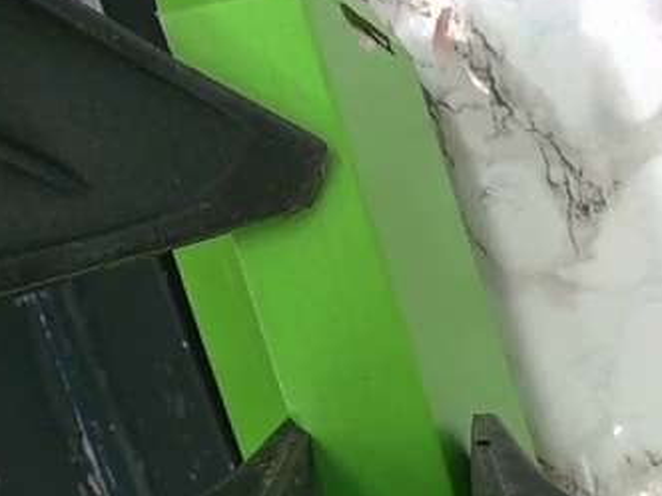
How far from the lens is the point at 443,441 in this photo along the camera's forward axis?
12.7 cm

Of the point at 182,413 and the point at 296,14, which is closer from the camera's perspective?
the point at 296,14

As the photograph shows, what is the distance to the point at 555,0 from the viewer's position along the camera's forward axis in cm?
21.9

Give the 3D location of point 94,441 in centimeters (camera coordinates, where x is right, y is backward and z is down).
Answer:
(-9.3, -31.5, 7.7)

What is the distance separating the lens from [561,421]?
223mm

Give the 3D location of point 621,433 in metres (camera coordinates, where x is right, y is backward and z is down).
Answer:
(0.083, -0.214, 0.053)

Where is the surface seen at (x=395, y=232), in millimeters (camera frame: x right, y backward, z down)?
(12, -141, -3)

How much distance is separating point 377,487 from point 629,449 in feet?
0.382

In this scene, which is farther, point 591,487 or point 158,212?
point 591,487

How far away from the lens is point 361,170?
133mm

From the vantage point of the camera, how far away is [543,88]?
0.726 ft

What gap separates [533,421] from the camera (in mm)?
227

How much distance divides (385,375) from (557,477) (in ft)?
0.402

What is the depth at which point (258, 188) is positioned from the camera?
125mm

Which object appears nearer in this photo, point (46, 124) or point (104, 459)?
point (46, 124)

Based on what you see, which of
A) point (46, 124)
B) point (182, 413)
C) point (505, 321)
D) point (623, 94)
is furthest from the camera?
point (182, 413)

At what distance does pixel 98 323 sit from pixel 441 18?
17.3 cm

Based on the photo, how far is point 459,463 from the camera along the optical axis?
0.133 metres

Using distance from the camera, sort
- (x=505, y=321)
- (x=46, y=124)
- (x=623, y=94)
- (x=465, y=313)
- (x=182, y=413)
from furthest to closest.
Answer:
(x=182, y=413) > (x=505, y=321) > (x=623, y=94) > (x=465, y=313) > (x=46, y=124)

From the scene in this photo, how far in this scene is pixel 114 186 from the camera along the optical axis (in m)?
0.122

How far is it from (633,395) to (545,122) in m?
0.082

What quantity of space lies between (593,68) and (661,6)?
23 mm

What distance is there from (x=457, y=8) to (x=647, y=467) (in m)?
0.144
